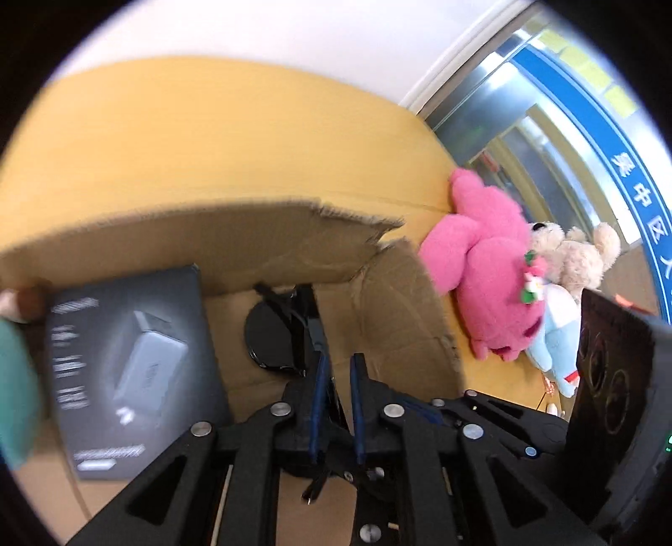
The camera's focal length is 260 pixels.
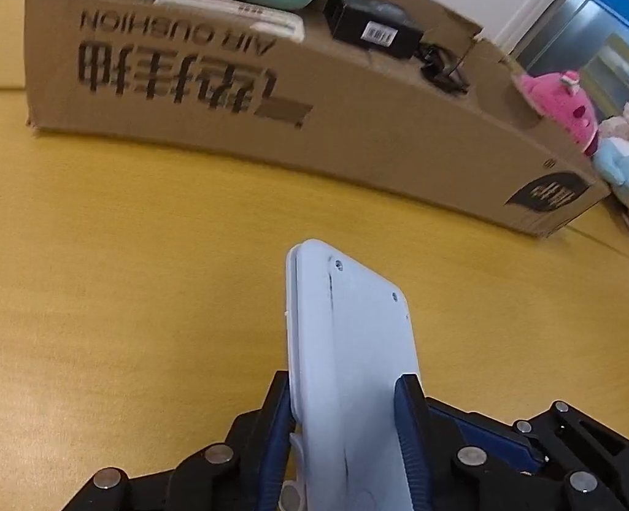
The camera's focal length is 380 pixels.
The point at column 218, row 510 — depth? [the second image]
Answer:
About 0.063 metres
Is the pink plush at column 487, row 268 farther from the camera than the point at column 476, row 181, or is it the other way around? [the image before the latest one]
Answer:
The point at column 476, row 181
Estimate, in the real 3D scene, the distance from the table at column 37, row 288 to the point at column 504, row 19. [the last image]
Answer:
About 1.231 metres
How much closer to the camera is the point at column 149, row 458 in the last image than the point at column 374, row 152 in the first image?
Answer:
0.239 metres
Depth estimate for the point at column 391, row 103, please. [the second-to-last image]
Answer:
About 0.544 metres
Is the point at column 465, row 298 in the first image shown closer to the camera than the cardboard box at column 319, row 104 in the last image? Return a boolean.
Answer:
False
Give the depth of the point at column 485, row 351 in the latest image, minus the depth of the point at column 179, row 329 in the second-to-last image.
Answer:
0.117 metres
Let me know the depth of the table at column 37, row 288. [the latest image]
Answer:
About 0.140 metres
